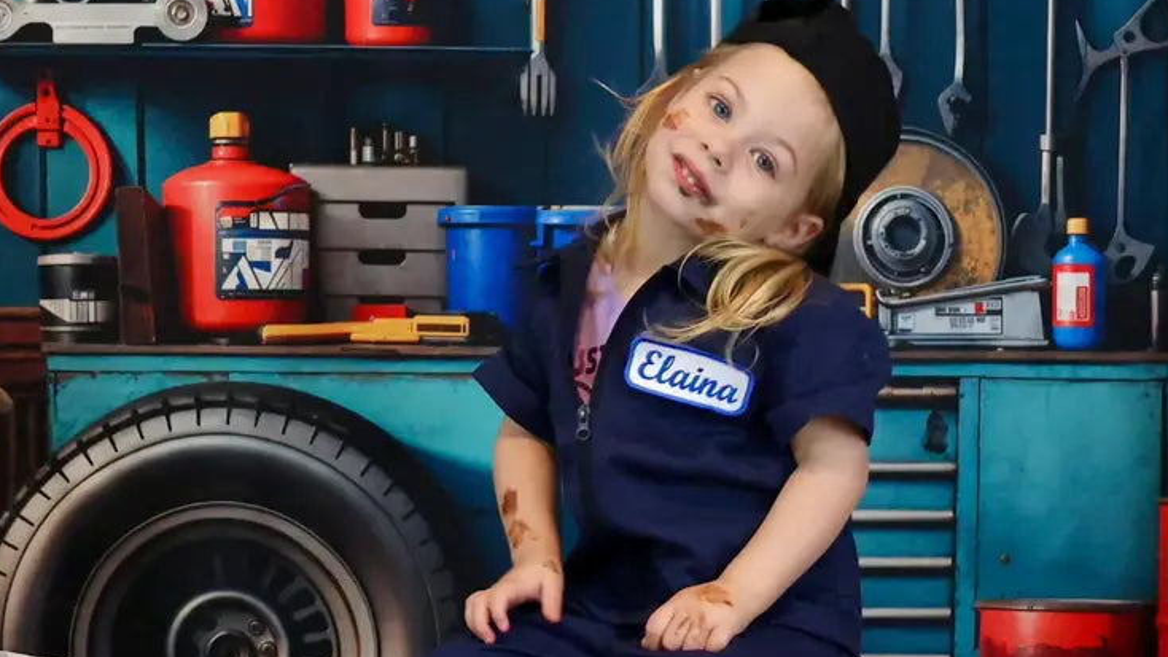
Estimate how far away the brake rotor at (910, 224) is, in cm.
277.1
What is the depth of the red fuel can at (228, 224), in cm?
275.8
